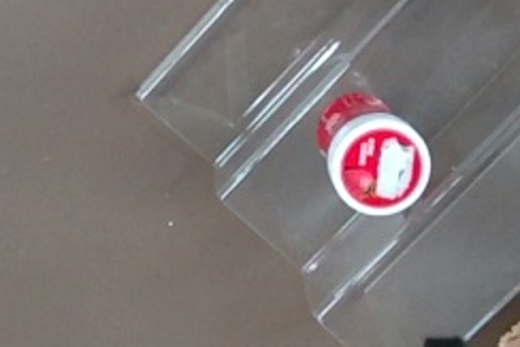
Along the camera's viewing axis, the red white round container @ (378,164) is 402 mm out.
